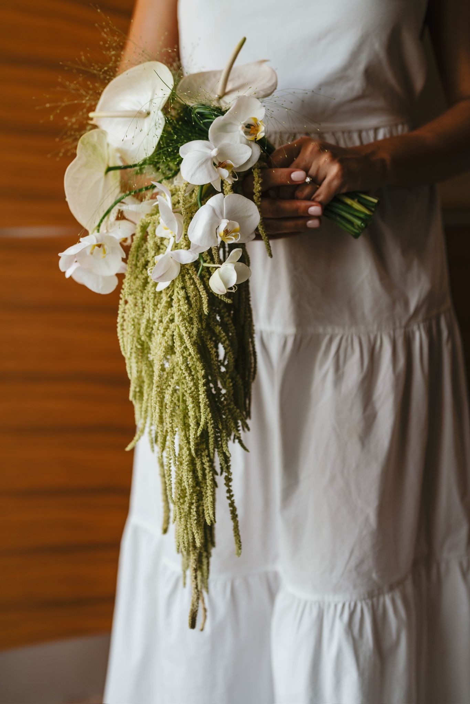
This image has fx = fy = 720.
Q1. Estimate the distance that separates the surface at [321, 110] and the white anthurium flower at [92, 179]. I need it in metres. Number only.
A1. 0.275

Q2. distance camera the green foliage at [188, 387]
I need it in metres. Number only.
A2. 0.667

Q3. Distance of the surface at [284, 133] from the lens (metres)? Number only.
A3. 0.809

